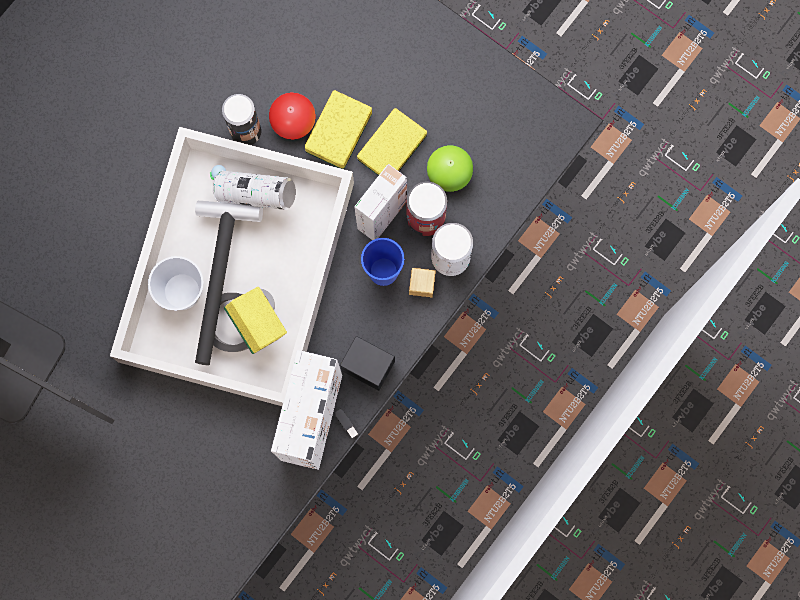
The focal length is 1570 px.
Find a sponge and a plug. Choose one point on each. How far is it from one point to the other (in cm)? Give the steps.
Sponge: pixel (392, 143), depth: about 267.2 cm
Plug: pixel (345, 422), depth: about 260.2 cm
Offset across the image: about 47.5 cm
Depth offset = 267.2 - 260.2 = 7.0 cm
Distance = sqrt(offset across the image^2 + depth offset^2) = sqrt(47.5^2 + 7.0^2) = 48.0 cm
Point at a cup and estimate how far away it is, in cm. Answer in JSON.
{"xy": [382, 260], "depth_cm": 265.8}
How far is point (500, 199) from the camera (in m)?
2.679
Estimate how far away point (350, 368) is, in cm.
256.2
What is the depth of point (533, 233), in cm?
364.0
